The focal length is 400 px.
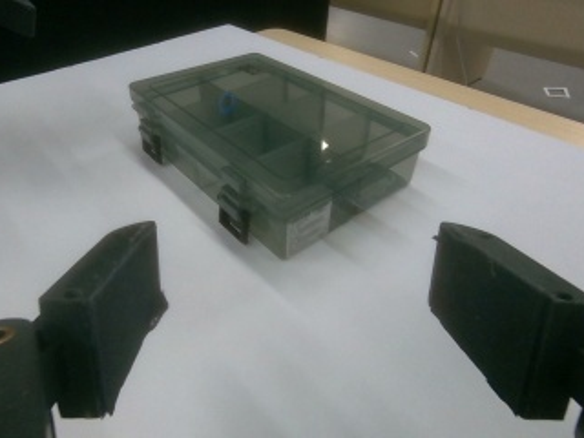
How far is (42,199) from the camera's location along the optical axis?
0.280m

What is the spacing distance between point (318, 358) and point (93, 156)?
0.838 ft

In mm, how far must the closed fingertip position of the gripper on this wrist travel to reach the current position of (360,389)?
107

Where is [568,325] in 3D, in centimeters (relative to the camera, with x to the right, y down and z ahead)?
(4.6, 1.8, 7.0)

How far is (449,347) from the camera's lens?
20.3 centimetres

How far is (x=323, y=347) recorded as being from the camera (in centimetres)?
20.1

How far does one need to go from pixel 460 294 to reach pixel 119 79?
1.519ft

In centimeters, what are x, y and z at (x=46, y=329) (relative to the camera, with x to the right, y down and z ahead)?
(-4.1, 1.8, 6.3)

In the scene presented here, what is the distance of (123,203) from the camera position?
0.920 feet

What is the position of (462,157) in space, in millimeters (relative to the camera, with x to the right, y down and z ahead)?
(138, -50, 334)

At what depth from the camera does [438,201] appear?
290mm

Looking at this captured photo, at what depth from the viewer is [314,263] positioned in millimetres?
242

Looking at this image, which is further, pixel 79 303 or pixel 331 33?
pixel 331 33

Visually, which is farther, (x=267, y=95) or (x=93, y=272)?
(x=267, y=95)

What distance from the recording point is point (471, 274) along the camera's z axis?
0.291 ft

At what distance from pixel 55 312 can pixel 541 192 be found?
325 mm

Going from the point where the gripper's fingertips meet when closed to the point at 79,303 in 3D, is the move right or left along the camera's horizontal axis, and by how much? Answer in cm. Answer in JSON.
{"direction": "left", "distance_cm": 3.4}

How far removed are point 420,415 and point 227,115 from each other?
0.827 feet

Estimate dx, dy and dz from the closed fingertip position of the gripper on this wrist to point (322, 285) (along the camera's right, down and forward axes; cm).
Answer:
(1.7, 3.2, 11.8)

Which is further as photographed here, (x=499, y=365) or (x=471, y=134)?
(x=471, y=134)

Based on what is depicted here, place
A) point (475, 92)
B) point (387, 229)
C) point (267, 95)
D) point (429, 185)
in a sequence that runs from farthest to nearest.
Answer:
1. point (475, 92)
2. point (267, 95)
3. point (429, 185)
4. point (387, 229)

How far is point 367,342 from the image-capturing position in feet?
0.670

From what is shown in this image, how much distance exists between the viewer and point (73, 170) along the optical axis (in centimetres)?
30.9

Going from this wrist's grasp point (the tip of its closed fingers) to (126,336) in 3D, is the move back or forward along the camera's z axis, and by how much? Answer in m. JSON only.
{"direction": "back", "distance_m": 0.036}

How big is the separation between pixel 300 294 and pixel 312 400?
0.059 m

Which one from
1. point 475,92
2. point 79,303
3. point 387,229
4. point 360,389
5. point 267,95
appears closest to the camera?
point 79,303

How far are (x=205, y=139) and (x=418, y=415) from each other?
0.201 m
